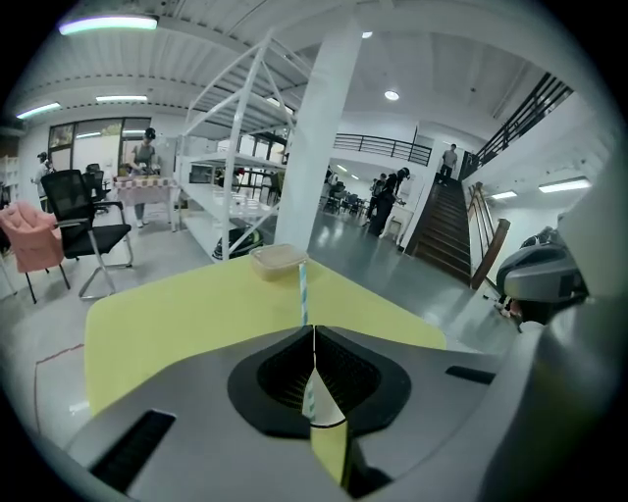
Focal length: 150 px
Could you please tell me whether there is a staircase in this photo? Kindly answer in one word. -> Yes
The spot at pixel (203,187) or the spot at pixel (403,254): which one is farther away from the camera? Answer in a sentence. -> I'd go with the spot at pixel (403,254).
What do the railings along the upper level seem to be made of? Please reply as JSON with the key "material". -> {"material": "metal"}
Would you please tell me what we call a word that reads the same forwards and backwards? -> A palindrome
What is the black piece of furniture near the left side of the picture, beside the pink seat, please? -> A black chair with armrests
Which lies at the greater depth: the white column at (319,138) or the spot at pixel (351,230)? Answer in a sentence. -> The farther one is the spot at pixel (351,230).
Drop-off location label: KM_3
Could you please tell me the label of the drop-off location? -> KM_3
